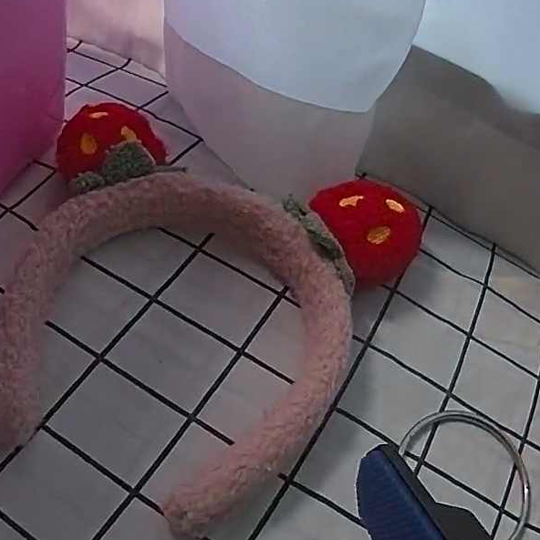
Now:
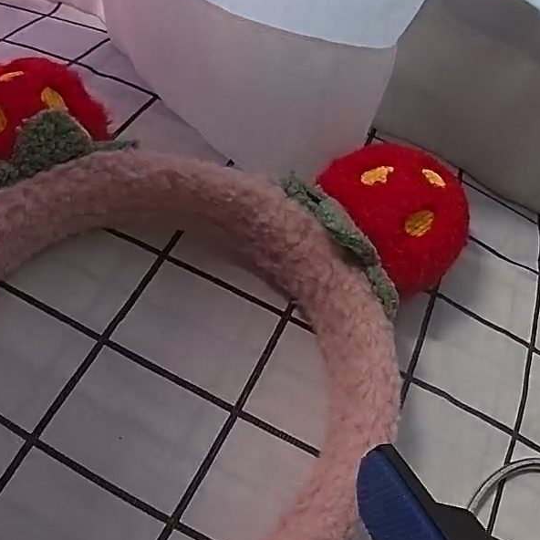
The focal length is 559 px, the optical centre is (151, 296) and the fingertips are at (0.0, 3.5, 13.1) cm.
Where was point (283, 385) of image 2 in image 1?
[274, 337]
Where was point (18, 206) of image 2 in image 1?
[104, 203]
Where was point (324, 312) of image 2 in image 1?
[304, 289]
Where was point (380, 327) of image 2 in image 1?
[340, 296]
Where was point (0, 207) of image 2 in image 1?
[92, 202]
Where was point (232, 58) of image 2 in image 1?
[254, 115]
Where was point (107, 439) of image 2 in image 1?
[151, 361]
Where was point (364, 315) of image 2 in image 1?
[330, 288]
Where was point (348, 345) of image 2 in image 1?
[318, 309]
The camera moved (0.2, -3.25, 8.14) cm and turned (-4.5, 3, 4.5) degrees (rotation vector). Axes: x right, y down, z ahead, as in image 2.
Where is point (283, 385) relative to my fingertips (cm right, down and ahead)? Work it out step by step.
In image 1: (274, 337)
Lens distortion: small
With the camera's turn undone = (274, 337) rotated by (4.5, -3, -4.5) degrees = (245, 284)
Shift in y = 284 - 385 = -101 px
Pixels from centre = 284 - 296 = -12 px
Depth = (focal length · move down - pixels from centre · move ahead) / shift = (559 · (-3.25) - (-12) · 8.14) / (-101) = (-1816.75 - (-97.68)) / (-101) = -1719.07 / (-101) = 17.0 cm
Right of the camera ≈ 4.2 cm
Down from the camera ≈ 2.8 cm
Offset = (right, down, depth) - fingertips = (4.2, 2.8, 17.0) - (0.0, 3.5, 13.1) = (4.2, -0.7, 3.9) cm
Between the fingers? no
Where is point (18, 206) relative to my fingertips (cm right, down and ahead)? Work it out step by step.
In image 1: (104, 203)
Lens distortion: too large to triangulate
Depth ≈ 16.9 cm
Right of the camera = (x - centre x) · depth / focal length = (18 - 151) · 16.9 / 559 = -4.0 cm
Down from the camera = (y - centre y) · depth / focal length = (206 - 296) · 16.9 / 559 = -2.7 cm
Offset = (right, down, depth) - fingertips = (-4.0, -2.7, 16.9) - (0.0, 3.5, 13.1) = (-4.0, -6.2, 3.8) cm
Between the fingers? no
